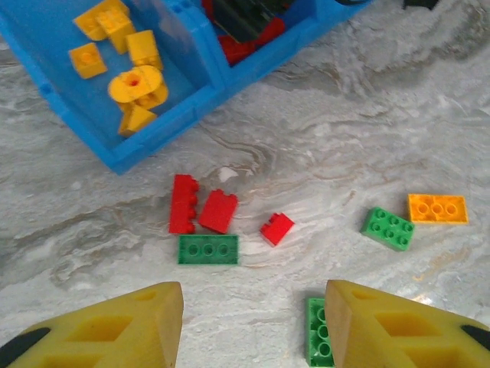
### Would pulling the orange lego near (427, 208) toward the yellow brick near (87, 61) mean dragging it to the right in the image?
no

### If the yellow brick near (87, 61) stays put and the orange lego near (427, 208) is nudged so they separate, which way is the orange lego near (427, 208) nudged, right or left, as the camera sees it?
right

